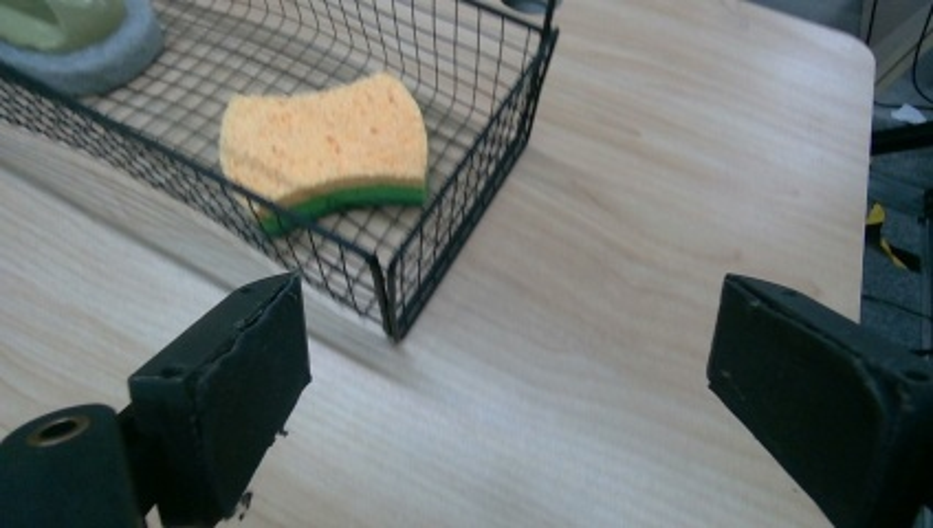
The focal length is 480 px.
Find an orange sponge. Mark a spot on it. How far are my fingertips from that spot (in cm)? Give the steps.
Where the fingertips would meet: at (503, 291), depth ≈ 11.2 cm
Orange sponge: at (324, 137), depth ≈ 23.7 cm
Ahead = object depth - fingertip depth = 23.7 - 11.2 = 12.5 cm
Right of the fingertips ≈ -7.9 cm
Down from the fingertips ≈ -6.9 cm
Straight-line distance = sqrt(ahead^2 + right^2 + down^2) = sqrt(12.5^2 + (-7.9)^2 + (-6.9)^2) = 16.3 cm
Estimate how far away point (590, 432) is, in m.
0.20
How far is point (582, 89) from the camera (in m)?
0.31
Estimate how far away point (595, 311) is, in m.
0.23
